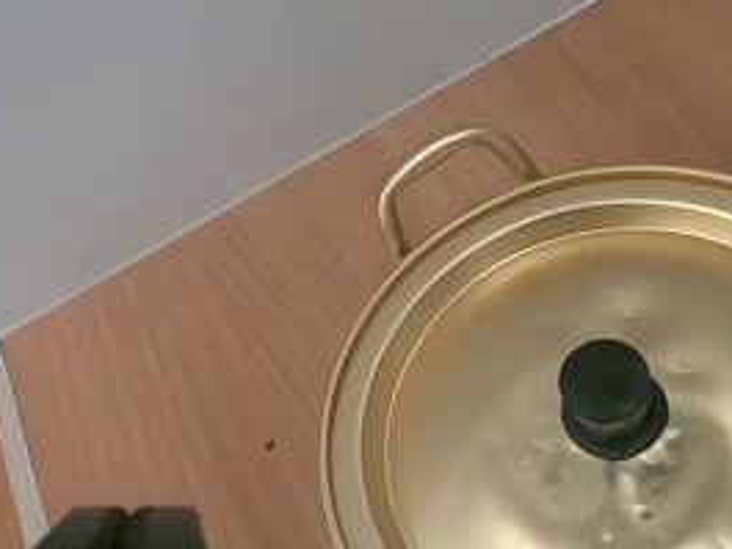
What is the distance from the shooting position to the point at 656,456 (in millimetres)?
296

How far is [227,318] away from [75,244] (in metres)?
0.076

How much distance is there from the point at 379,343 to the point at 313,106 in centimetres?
15.3

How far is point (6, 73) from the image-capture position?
0.379 m

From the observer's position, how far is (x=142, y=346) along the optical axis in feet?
1.513

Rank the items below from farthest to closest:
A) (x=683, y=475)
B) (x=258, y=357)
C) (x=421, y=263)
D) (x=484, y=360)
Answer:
(x=258, y=357) → (x=421, y=263) → (x=484, y=360) → (x=683, y=475)

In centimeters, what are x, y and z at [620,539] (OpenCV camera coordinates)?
(6.6, 7.0, 28.9)

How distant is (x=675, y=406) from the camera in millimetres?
302

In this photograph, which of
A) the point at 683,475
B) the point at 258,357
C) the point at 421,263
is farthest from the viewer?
the point at 258,357

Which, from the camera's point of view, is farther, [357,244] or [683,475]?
[357,244]

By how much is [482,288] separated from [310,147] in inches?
6.16

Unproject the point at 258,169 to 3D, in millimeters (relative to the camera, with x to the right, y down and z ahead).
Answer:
(-48, -46, 475)

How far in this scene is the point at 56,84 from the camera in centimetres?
39.3

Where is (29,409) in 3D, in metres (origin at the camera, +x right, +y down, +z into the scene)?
(-0.149, 0.060, 0.462)

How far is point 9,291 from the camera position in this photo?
467 millimetres

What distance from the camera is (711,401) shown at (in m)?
0.301

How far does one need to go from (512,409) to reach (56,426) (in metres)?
0.224

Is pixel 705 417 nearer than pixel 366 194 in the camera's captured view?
Yes

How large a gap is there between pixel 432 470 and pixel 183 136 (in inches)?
7.58

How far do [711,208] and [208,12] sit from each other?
0.191 m

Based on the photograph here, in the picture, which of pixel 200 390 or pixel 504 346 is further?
pixel 200 390

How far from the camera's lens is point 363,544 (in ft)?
1.013

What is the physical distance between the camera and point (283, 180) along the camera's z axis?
484 millimetres
